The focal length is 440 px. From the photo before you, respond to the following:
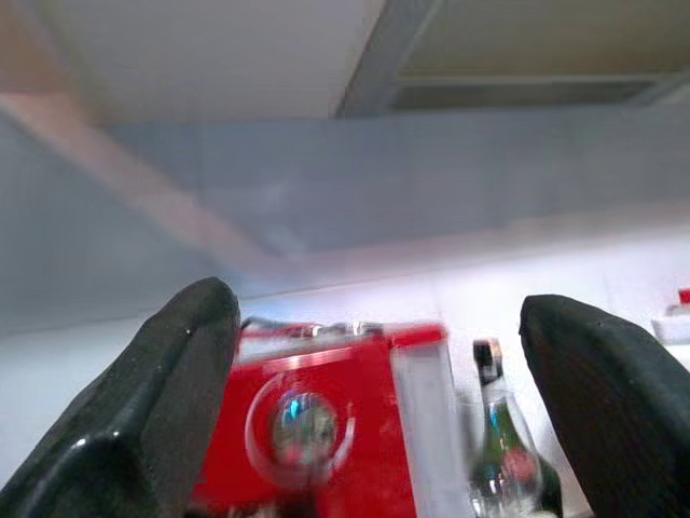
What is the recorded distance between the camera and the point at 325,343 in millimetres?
347

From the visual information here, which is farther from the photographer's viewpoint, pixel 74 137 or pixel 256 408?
pixel 74 137

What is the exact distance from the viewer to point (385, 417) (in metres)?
0.325

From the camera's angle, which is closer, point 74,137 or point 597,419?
point 597,419

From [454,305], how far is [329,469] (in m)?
0.353

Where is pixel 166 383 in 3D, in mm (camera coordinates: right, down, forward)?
(-26, 18, 63)

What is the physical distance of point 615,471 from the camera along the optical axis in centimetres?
6.7

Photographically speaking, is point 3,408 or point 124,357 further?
point 3,408

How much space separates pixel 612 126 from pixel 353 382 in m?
0.815

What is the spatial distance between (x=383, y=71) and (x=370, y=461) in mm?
415

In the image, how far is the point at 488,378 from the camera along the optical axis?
19.53 inches

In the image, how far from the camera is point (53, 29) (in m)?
0.379

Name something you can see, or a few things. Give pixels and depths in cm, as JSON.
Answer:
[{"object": "red machine", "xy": [323, 416], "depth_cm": 31.1}]

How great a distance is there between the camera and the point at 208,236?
1.756 feet

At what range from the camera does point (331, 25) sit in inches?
16.55

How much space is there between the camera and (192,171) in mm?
544

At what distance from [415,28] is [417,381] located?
0.341 metres

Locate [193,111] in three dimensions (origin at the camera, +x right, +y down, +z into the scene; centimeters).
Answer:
(-18.8, -17.9, 53.1)
